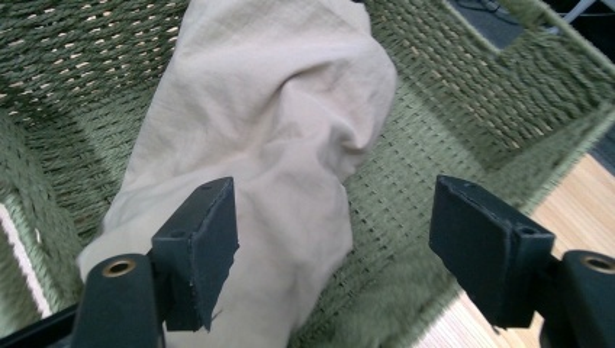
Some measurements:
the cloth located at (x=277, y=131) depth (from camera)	19.6 cm
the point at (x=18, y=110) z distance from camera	22.4 cm
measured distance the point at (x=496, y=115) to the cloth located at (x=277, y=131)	24.7 cm
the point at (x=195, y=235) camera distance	6.8 cm
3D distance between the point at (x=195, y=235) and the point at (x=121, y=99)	25.7 cm
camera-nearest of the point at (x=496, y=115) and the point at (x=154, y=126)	the point at (x=154, y=126)
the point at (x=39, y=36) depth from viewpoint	19.5 cm
